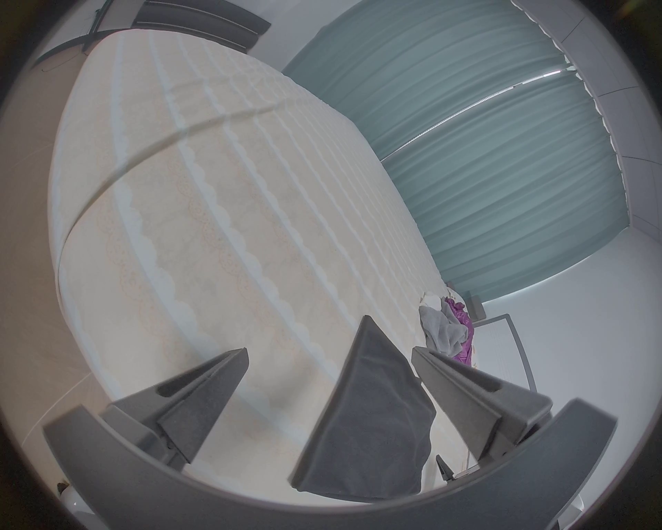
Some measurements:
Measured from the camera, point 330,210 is 31 cm away.
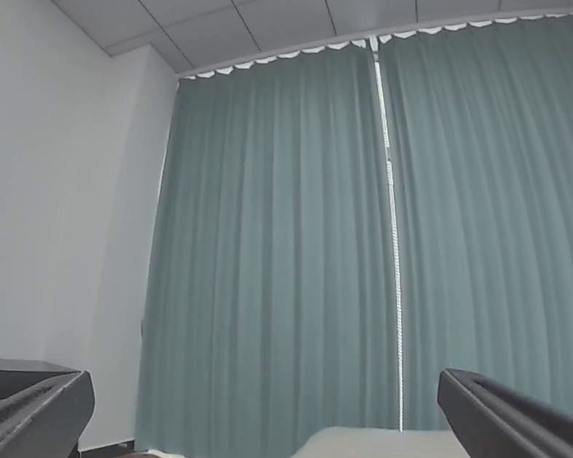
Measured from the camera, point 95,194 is 230 cm away.
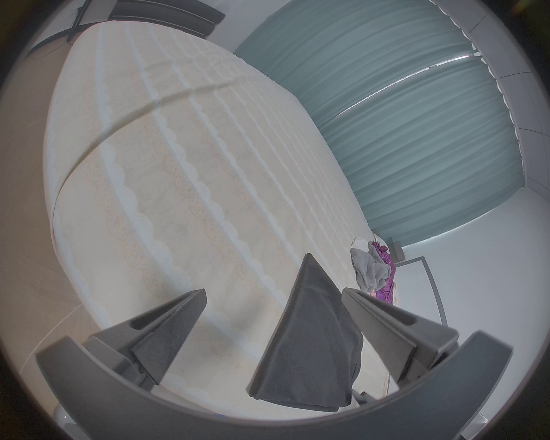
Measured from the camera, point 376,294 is 56 cm away.
